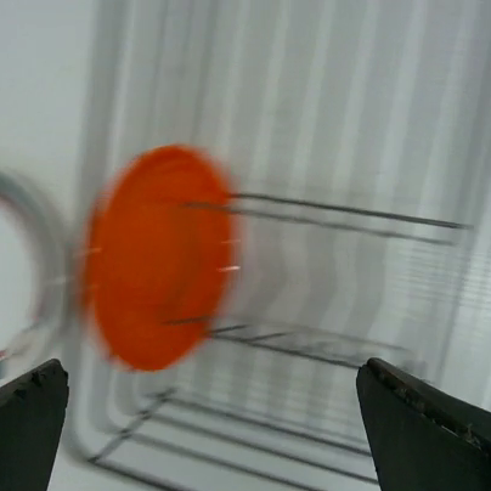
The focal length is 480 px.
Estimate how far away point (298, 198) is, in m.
0.362
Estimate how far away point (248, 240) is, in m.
0.376
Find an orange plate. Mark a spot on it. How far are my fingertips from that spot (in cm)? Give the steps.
Where the fingertips would meet: at (210, 370), depth ≈ 14.9 cm
Orange plate: at (164, 237), depth ≈ 30.5 cm
Ahead = object depth - fingertip depth = 30.5 - 14.9 = 15.6 cm
Right of the fingertips ≈ -3.1 cm
Down from the fingertips ≈ -6.0 cm
Straight-line distance = √(ahead² + right² + down²) = √(15.6² + (-3.1)² + (-6.0)²) = 17.0 cm
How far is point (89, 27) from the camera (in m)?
0.396
